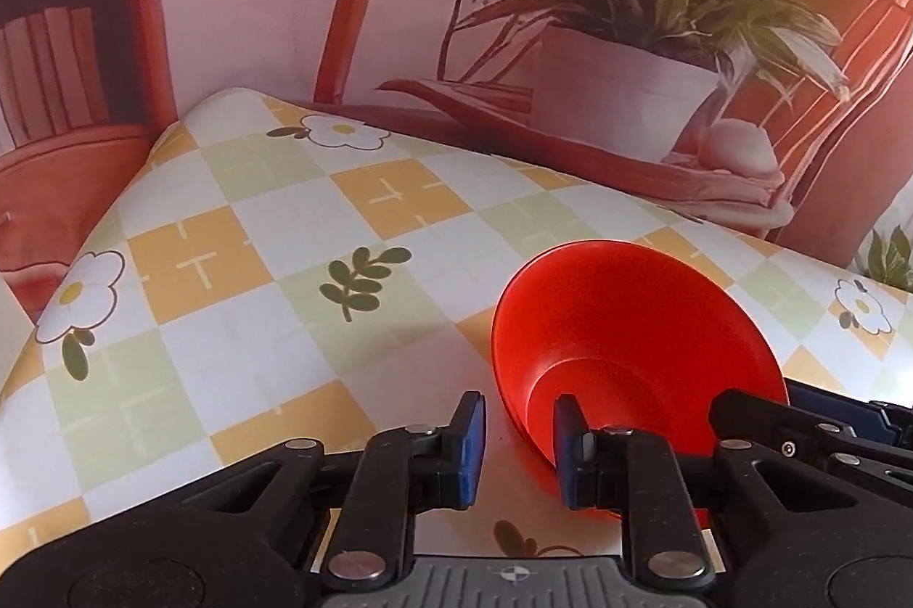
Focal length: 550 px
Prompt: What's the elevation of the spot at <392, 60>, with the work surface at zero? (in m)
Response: It's 0.024 metres up.

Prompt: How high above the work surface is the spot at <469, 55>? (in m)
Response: It's 0.036 metres up.

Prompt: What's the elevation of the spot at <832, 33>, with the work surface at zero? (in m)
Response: Its height is 0.143 metres.

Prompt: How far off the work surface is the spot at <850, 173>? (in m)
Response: Its height is 0.029 metres.

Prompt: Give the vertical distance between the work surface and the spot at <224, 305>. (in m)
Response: It's 0.000 metres up.

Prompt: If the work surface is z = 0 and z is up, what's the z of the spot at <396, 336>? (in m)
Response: It's 0.000 metres up.

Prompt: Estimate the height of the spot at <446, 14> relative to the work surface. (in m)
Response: Its height is 0.065 metres.

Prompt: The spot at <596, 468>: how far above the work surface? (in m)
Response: Its height is 0.090 metres.

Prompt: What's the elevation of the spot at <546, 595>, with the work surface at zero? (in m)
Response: It's 0.122 metres up.

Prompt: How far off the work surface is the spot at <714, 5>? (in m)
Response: Its height is 0.123 metres.

